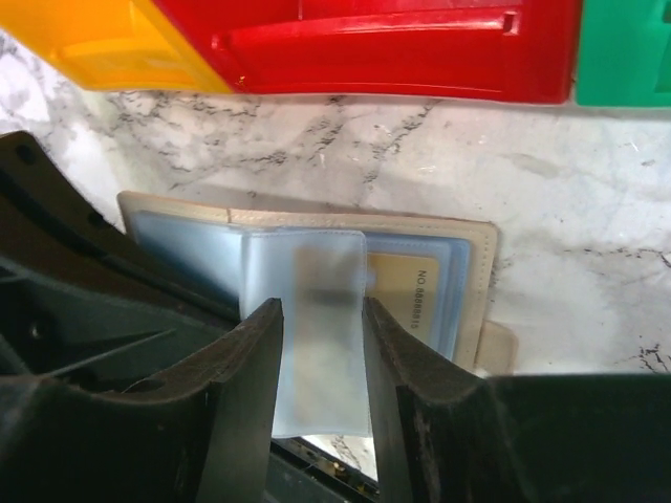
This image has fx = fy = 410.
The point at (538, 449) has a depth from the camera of 0.03 meters.
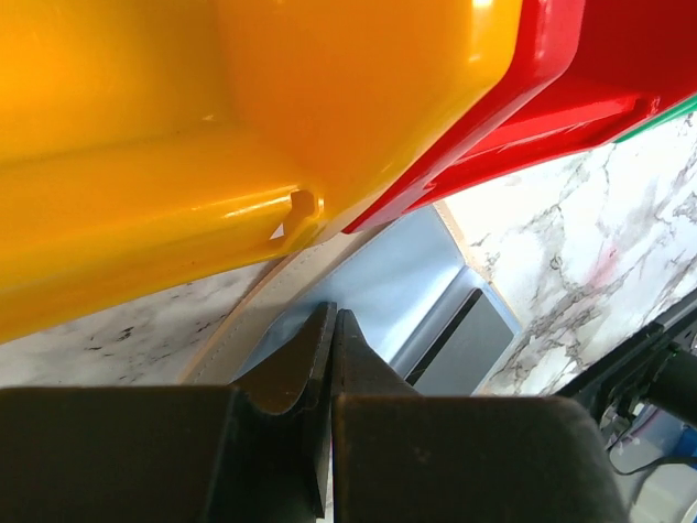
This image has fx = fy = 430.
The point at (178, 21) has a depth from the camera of 0.10 meters.
